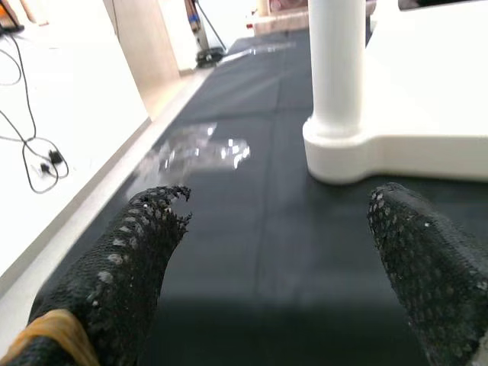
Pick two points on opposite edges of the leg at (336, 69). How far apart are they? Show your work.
Physical span ≈ 4.0 cm
Edges: (312, 69), (362, 69)
Span in the image = 362 - 312 = 50 px
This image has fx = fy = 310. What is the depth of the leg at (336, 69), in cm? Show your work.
Depth = focal length × physical span / span in the image = 310 × 4.0 / 50 = 24.8 cm
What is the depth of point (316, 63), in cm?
25.3
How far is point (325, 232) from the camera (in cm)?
25.4
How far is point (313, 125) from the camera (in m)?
0.29
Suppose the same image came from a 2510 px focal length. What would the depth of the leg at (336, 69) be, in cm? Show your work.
Depth = focal length × physical span / span in the image = 2510 × 4.0 / 50 = 200.8 cm
